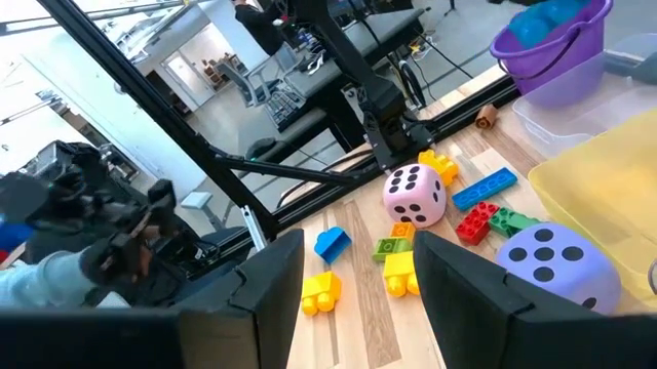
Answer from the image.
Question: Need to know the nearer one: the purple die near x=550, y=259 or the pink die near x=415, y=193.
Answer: the purple die

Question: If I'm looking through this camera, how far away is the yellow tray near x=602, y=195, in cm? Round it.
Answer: 42 centimeters

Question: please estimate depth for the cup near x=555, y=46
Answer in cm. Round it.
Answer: 48 centimeters

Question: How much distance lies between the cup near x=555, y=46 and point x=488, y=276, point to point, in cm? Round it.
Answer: 55 centimeters

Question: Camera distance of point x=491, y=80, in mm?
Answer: 757 millimeters

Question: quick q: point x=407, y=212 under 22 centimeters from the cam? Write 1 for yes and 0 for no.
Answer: 0

